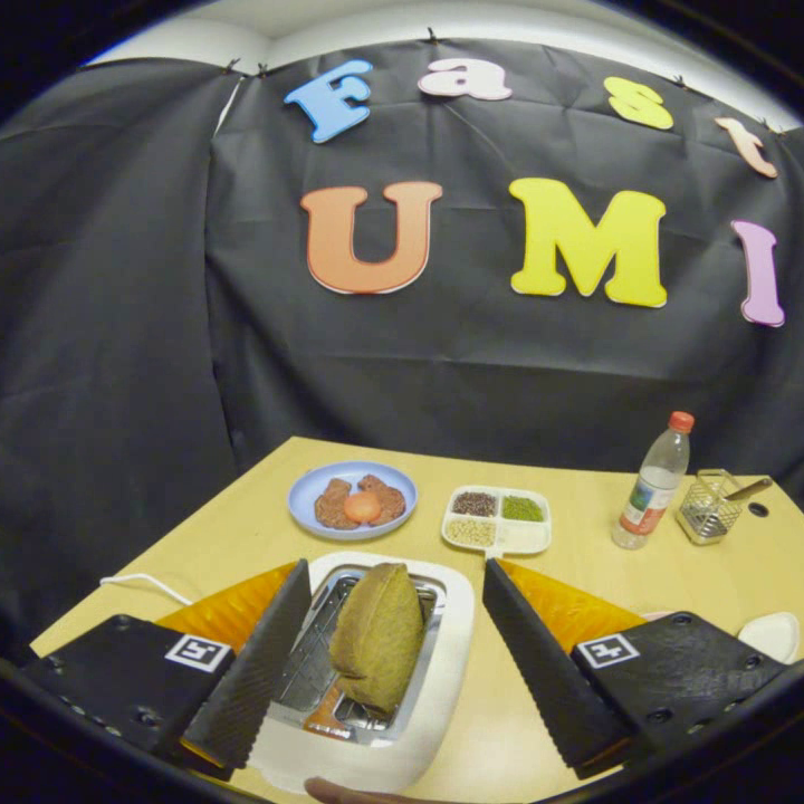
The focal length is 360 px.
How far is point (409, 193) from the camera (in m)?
0.677
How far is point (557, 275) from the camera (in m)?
0.678
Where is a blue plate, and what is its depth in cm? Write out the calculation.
Pixel: (350, 470)
Opposite edges: (288, 500), (417, 500)
Size in the image = 417 − 288 = 129 px
True size ≈ 20.4 cm
Depth = focal length × true size / size in the image = 360 × 20.4 / 129 = 56.9 cm
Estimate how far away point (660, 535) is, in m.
0.436
